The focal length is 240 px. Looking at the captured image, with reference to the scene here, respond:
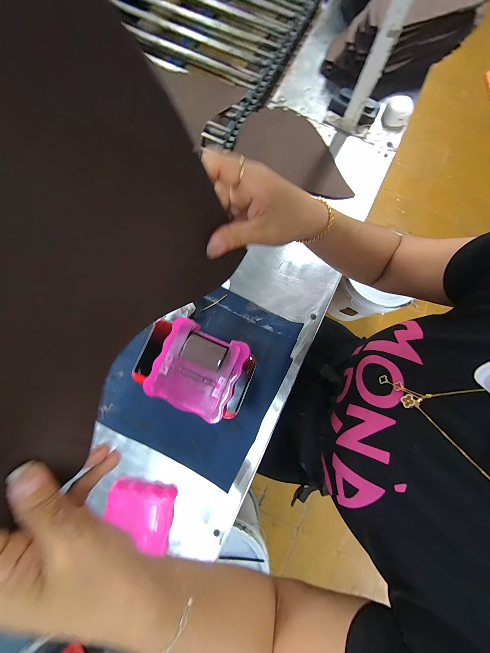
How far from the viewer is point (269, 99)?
533 millimetres

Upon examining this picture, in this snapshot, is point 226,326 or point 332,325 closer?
point 226,326

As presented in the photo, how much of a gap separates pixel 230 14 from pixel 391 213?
1126mm

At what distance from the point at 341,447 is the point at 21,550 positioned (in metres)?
0.258

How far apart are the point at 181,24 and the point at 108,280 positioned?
65.0 cm

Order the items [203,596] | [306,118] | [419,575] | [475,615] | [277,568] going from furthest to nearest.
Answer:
1. [277,568]
2. [306,118]
3. [203,596]
4. [419,575]
5. [475,615]

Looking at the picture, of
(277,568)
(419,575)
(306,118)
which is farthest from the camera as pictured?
(277,568)

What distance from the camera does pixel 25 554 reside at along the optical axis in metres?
0.133

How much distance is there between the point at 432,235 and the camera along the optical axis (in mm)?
1376

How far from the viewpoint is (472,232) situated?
4.252 feet

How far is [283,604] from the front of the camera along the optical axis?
24.1cm

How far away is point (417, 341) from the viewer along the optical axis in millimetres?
240

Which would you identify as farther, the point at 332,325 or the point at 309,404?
the point at 332,325

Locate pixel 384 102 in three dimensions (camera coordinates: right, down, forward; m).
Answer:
(0.306, -0.493, 0.524)

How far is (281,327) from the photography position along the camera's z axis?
0.438 m

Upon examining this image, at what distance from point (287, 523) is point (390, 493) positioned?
1150mm

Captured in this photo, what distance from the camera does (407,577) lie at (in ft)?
0.559

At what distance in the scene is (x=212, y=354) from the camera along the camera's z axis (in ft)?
1.005

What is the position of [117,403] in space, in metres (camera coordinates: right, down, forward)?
(-0.214, 0.129, 0.401)

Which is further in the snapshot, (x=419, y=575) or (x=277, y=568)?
(x=277, y=568)

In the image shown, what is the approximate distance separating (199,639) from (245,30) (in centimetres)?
104.4

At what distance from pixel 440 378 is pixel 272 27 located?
87.8 cm

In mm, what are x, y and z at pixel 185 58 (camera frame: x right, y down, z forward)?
(-141, -635, 564)
